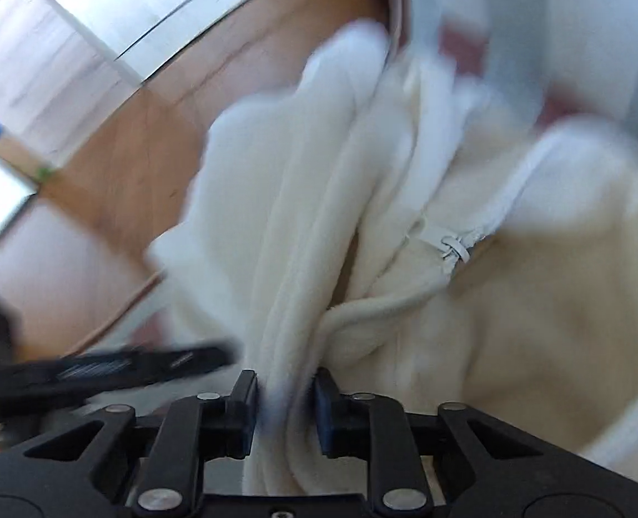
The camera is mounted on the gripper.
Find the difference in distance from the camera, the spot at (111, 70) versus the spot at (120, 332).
70.4 cm

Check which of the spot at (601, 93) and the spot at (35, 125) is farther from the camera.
The spot at (35, 125)

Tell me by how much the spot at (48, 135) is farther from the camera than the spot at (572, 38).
97.3 cm

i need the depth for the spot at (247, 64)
72.6 cm

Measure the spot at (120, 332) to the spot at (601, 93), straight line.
50.5 cm

